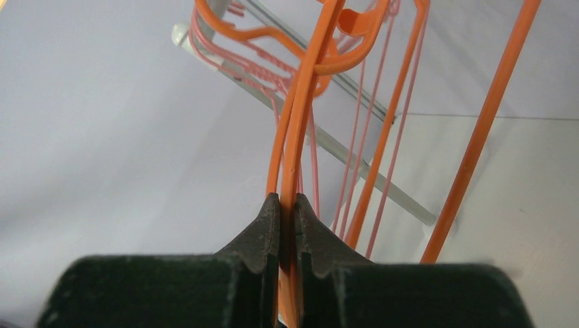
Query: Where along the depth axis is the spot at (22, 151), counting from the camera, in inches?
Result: 26.9 inches or so.
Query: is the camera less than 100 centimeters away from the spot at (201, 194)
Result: Yes.
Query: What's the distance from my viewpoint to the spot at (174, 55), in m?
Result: 0.744 meters or so.
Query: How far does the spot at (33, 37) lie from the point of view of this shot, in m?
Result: It's about 0.650 meters away.
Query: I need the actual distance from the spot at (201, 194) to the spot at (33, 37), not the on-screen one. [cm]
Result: Just about 52.1 centimeters.
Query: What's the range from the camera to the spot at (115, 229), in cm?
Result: It's 77.9 centimeters away.
